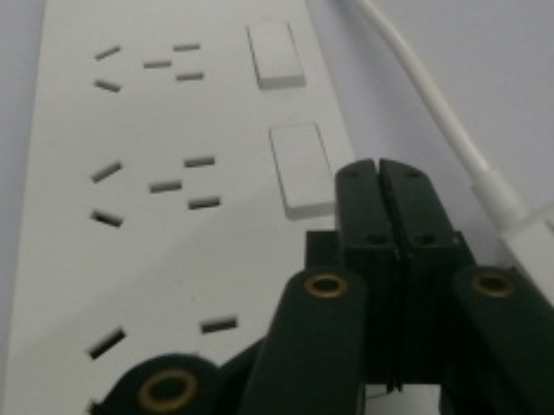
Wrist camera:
the rocker switch @ (x=300, y=168) width, estimated: 1.3 cm
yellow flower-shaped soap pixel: Can't see any yellow flower-shaped soap
